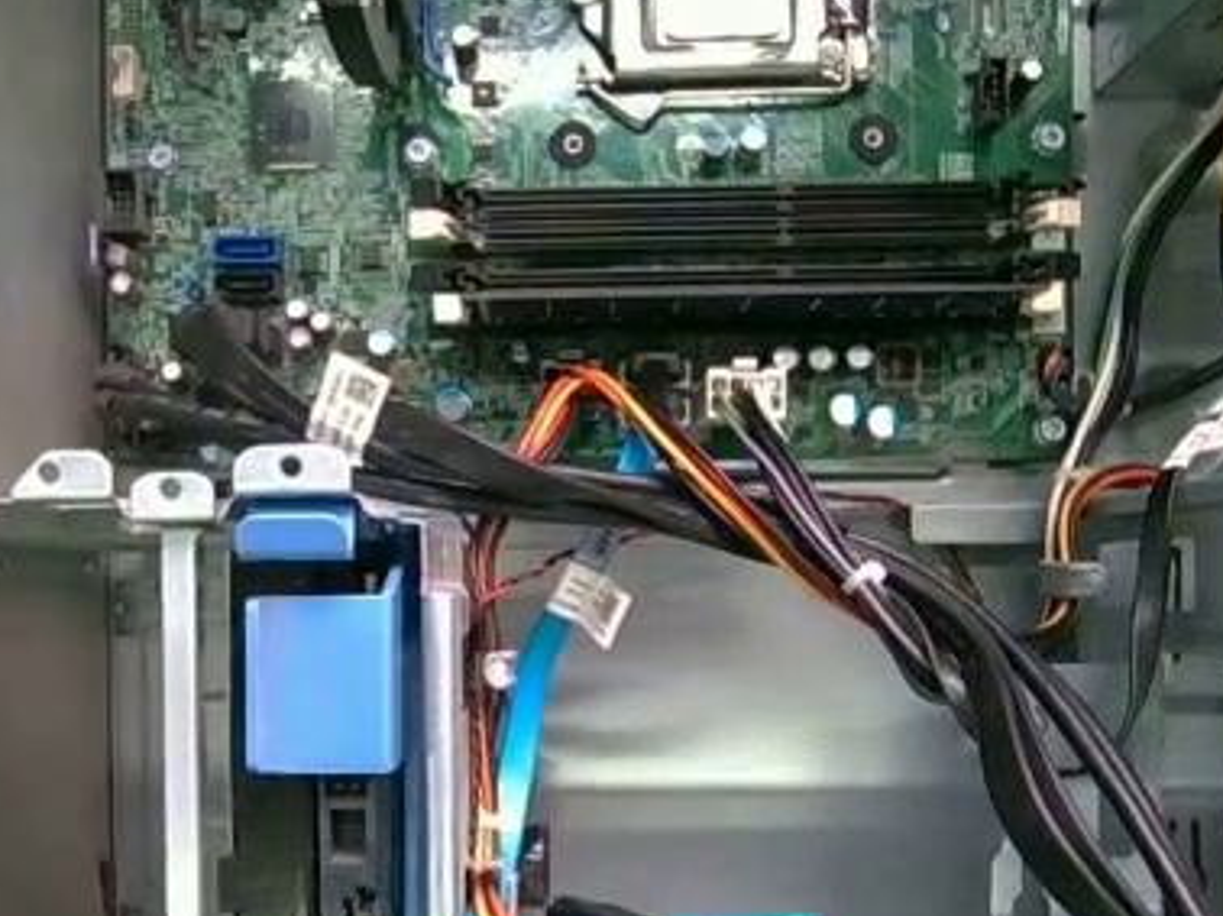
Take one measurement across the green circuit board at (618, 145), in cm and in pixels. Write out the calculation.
Physical span ≈ 24.3 cm
Opposite edges: (108, 145), (1075, 145)
Apparent span = 1075 − 108 = 967 px
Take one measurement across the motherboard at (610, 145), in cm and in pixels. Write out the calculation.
Physical span ≈ 24.3 cm
Opposite edges: (108, 145), (1075, 145)
Apparent span = 1075 − 108 = 967 px
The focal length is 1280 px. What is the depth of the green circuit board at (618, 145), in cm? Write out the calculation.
Distance from the camera = focal length × physical span ÷ apparent span = 1280 × 24.3 ÷ 967 = 32.2 cm
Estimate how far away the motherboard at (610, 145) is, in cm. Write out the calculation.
Distance from the camera = focal length × physical span ÷ apparent span = 1280 × 24.3 ÷ 967 = 32.2 cm
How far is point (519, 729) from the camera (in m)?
0.28
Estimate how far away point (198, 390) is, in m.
0.32
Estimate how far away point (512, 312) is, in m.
0.31
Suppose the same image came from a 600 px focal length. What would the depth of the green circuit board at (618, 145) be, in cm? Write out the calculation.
Distance from the camera = focal length × physical span ÷ apparent span = 600 × 24.3 ÷ 967 = 15.1 cm
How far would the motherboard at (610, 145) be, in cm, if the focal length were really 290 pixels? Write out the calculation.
Distance from the camera = focal length × physical span ÷ apparent span = 290 × 24.3 ÷ 967 = 7.3 cm
